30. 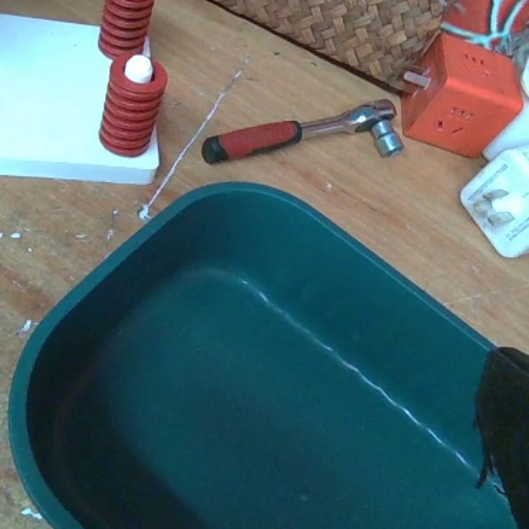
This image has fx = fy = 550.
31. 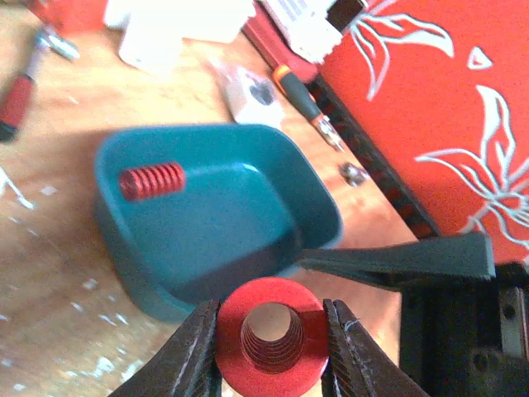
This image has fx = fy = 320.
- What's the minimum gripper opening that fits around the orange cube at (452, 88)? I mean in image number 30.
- Something like 6.3 centimetres.
